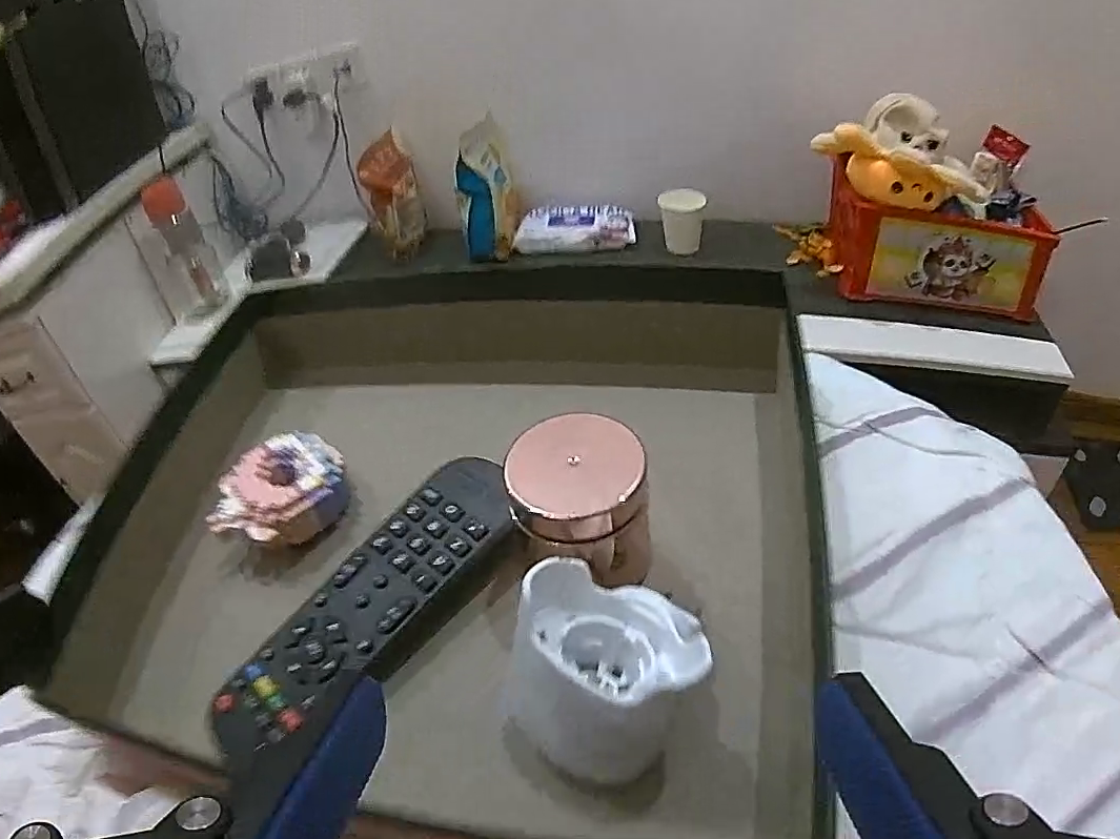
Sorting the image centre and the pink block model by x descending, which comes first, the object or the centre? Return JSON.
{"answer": "the centre"}
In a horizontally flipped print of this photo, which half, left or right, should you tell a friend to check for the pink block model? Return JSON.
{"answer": "right"}
